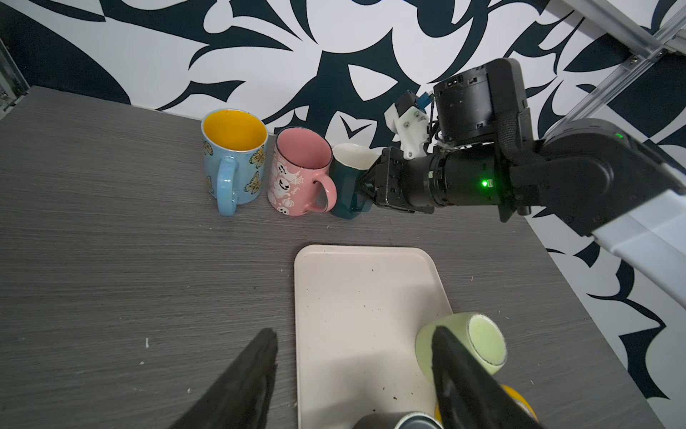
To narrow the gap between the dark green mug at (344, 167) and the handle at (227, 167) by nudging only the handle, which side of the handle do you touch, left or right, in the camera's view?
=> Left.
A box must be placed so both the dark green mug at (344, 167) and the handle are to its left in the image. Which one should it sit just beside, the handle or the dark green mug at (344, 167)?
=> The dark green mug.
